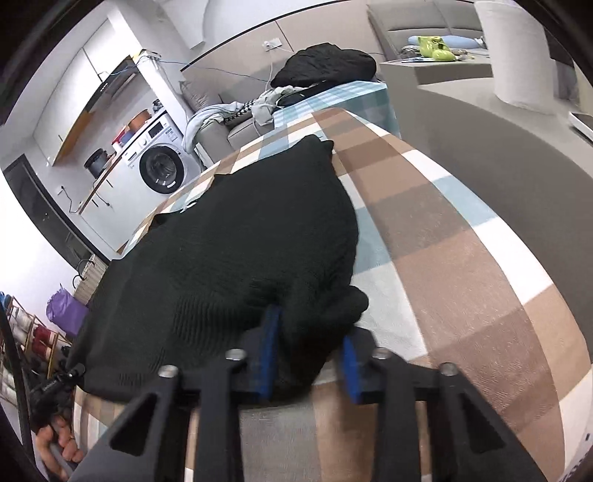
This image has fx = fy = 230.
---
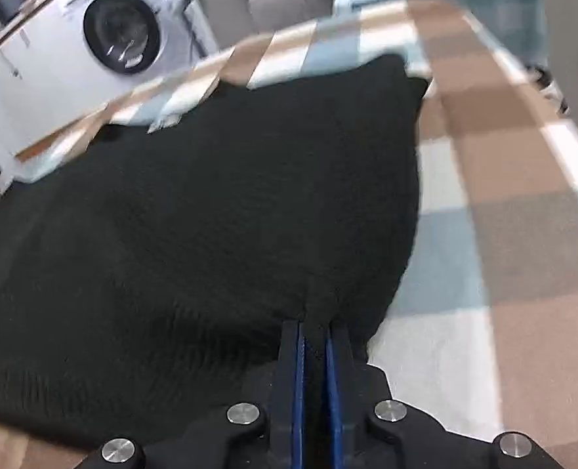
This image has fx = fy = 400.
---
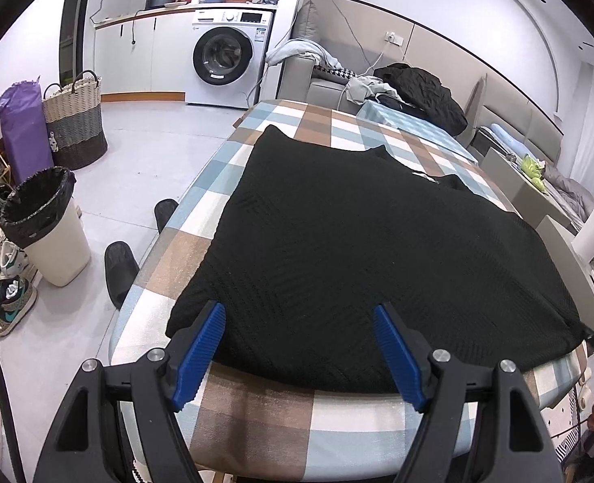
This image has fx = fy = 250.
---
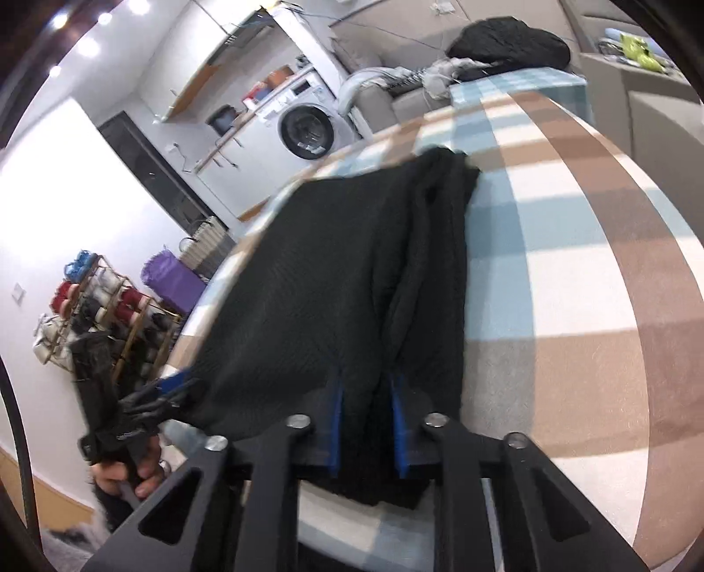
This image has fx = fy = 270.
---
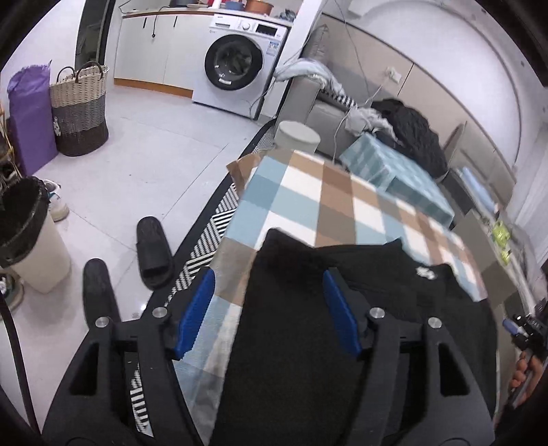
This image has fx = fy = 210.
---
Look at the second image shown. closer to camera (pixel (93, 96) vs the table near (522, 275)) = table near (522, 275)
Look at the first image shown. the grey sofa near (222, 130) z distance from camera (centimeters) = 150
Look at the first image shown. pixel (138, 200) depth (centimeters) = 197
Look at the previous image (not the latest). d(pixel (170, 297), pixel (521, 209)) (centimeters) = 177
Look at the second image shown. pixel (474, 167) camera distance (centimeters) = 22
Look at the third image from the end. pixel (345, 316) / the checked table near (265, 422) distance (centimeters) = 9
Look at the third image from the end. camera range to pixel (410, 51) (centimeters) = 192
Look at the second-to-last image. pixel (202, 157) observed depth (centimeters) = 249
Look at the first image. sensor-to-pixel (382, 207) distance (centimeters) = 18
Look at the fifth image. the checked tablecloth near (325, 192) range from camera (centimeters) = 37
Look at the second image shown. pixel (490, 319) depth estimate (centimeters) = 15
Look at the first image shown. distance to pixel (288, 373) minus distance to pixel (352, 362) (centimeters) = 4
